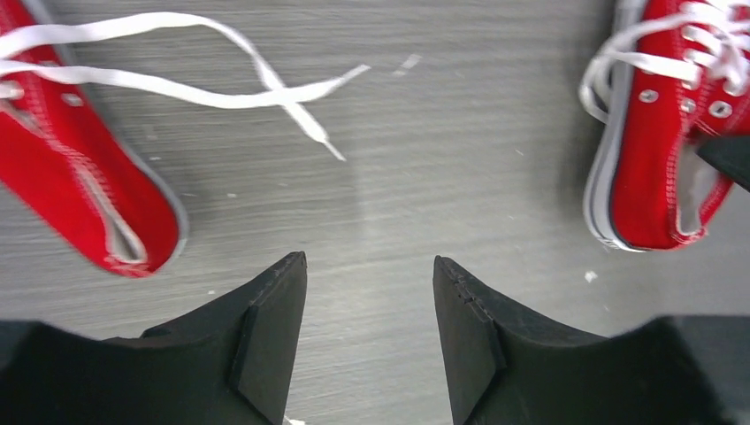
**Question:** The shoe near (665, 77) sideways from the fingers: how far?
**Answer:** 19.7 centimetres to the right.

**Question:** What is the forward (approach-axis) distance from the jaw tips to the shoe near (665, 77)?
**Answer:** 14.8 centimetres.

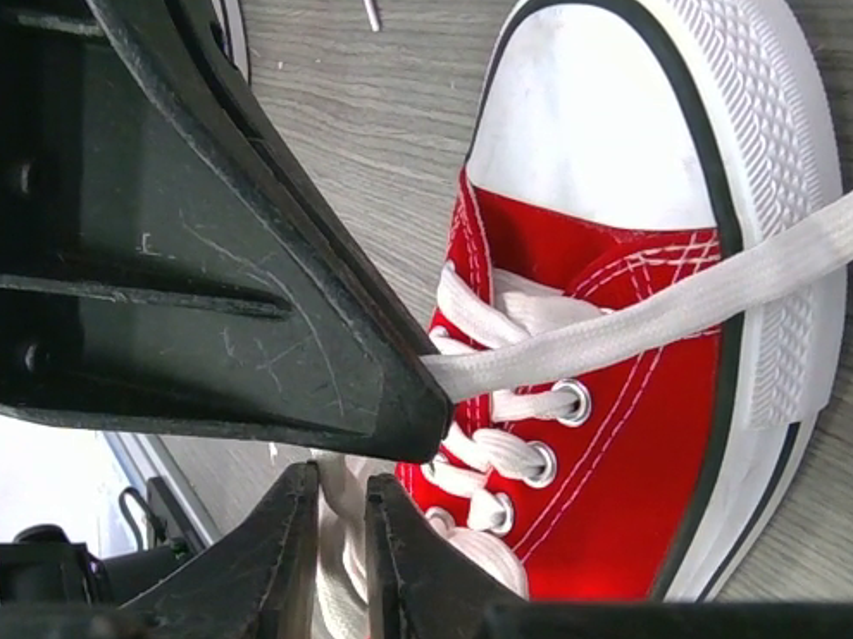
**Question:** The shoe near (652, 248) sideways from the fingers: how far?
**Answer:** 5.8 centimetres to the right.

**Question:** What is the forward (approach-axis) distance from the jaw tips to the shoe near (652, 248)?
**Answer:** 2.6 centimetres.

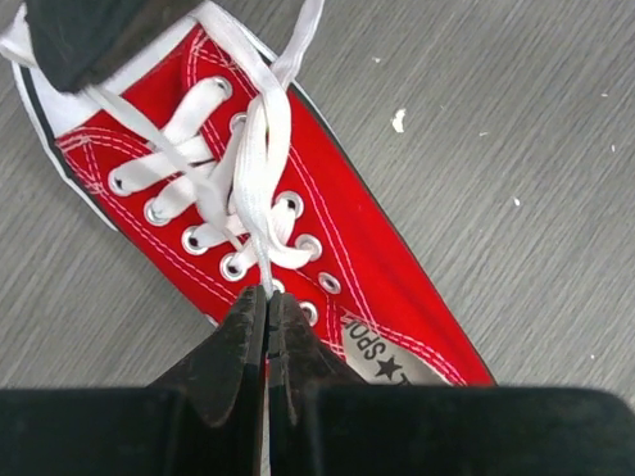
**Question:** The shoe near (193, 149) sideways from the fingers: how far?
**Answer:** 2.5 centimetres to the left.

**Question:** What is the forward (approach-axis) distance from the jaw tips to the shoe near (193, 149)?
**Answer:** 6.3 centimetres.

